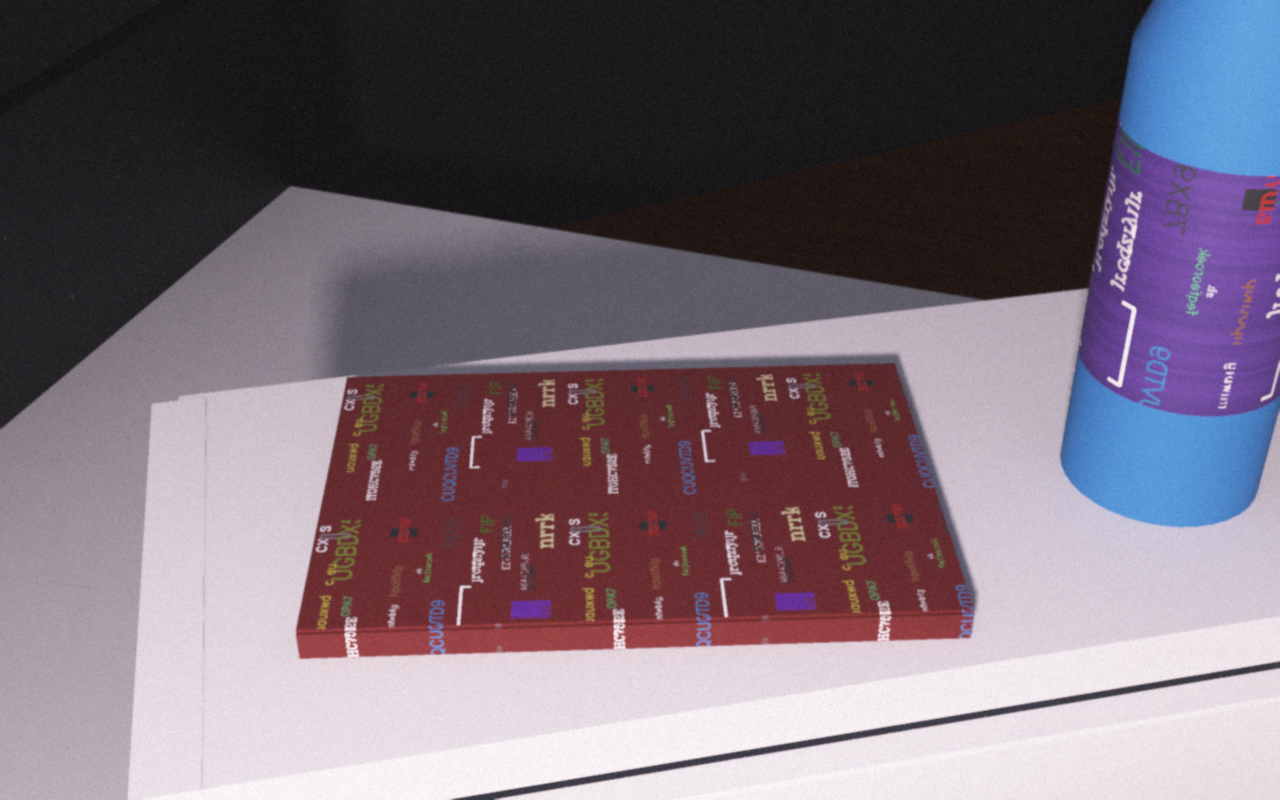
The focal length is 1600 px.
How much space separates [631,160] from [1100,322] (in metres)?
2.229

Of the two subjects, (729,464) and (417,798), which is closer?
(417,798)

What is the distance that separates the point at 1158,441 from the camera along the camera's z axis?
0.463m

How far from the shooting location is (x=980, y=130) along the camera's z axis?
2.967 metres

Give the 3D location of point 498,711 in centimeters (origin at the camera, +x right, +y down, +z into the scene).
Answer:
(-3.7, 8.1, 41.5)

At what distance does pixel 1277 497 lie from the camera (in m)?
0.489

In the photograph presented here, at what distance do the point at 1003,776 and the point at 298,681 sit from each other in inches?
7.56

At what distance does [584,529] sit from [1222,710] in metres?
0.184

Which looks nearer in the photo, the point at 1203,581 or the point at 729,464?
the point at 1203,581

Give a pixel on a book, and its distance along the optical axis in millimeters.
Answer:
(628,514), 468 millimeters

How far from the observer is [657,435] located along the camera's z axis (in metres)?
0.501

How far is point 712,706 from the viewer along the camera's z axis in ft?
1.365

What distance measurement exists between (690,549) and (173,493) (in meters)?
0.162

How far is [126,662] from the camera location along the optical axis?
33.48 inches

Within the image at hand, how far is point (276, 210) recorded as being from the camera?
1.285 m

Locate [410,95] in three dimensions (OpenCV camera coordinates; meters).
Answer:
(-0.346, -0.459, 2.418)

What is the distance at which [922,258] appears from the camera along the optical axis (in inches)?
100.83
